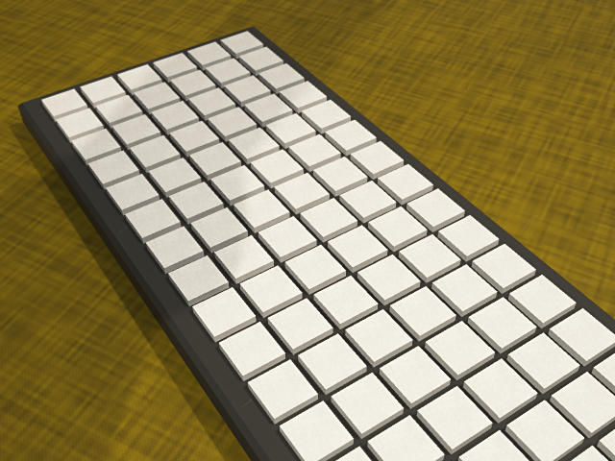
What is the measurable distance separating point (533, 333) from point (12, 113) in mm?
271

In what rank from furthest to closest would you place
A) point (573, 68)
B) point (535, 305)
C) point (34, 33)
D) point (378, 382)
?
point (34, 33) > point (573, 68) > point (535, 305) > point (378, 382)

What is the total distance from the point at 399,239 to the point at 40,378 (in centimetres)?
13.8

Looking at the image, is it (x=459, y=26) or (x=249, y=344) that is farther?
(x=459, y=26)

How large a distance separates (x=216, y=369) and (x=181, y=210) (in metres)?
0.08

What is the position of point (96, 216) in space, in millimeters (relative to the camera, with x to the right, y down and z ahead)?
(-84, -6, 308)

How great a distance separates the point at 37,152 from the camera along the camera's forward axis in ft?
1.19

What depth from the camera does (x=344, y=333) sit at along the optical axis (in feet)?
0.86

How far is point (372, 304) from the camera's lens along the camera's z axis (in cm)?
26.8

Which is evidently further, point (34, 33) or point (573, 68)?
point (34, 33)

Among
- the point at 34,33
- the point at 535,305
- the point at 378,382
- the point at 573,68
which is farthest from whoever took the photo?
the point at 34,33

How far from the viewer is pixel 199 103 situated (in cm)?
35.7

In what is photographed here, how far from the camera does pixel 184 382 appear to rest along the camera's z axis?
0.27 m

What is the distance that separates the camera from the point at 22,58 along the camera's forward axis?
0.42 m

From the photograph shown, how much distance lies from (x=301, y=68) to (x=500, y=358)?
18.9 centimetres

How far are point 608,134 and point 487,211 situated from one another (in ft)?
0.28

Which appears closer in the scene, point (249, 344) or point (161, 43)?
point (249, 344)

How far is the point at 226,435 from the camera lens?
9.95 inches

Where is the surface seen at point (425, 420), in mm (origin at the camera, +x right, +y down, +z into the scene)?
(36, 58, 235)

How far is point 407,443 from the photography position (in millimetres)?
229

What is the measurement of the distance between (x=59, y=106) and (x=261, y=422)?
194 mm

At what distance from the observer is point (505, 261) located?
11.10 inches

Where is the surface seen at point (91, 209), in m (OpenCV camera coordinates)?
(-0.087, -0.008, 0.311)
